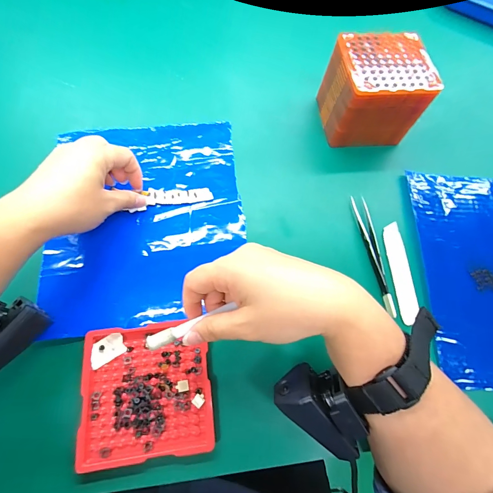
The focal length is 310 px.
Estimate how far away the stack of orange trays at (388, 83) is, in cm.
34.9
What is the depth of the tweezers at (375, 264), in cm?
30.3
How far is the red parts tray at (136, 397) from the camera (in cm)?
24.8
